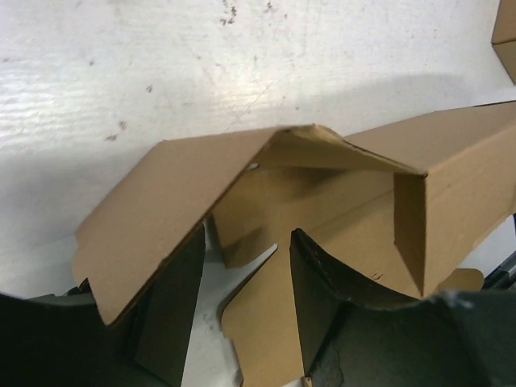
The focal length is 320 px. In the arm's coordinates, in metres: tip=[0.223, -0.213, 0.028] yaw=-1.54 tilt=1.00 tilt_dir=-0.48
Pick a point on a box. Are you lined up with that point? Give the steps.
Box: at (400, 197)
Spot straight below the gripper: (233, 230)
Offset right in the picture: about 0.028 m
Offset up in the picture: about 0.019 m
Picture right, in the arm's axes = (cos(yaw), sin(yaw)) = (cos(-1.54), sin(-1.54)) = (0.031, -1.000)
Picture up, in the arm's axes = (-sin(yaw), cos(yaw)) = (1.000, 0.031)
Move = offset right * picture right + offset up * picture up = 0.028 * (0.031, -1.000) + 0.019 * (1.000, 0.031) = (0.020, -0.027) m
Goal = tip + move = (0.223, -0.213) + (0.020, -0.027) = (0.243, -0.240) m
Length of the move = sqrt(0.020^2 + (-0.027)^2) = 0.034 m
Lined up (within 0.02 m)? 0.034 >= 0.02, so no
